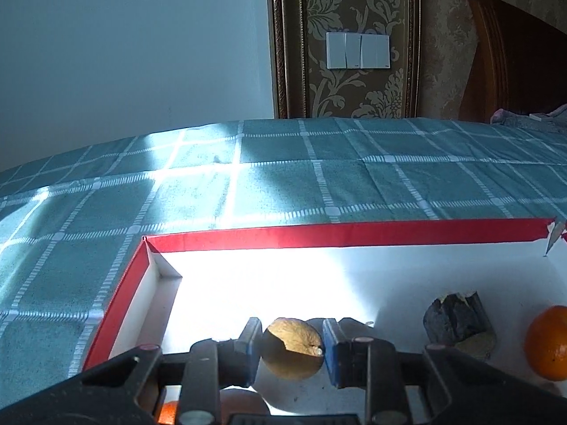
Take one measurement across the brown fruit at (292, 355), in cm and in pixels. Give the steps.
True span ≈ 2.8 cm
Edges: (292, 318), (292, 380)
Span in pixels = 380 - 318 = 62 px
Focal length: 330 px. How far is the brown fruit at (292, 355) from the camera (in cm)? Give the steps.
Distance = focal length × true span / span in pixels = 330 × 2.8 / 62 = 14.9 cm
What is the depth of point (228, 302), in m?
0.200
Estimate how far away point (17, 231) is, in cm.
28.4
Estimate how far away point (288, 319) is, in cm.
15.0
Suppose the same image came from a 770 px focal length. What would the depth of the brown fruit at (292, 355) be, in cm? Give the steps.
Distance = focal length × true span / span in pixels = 770 × 2.8 / 62 = 34.8 cm
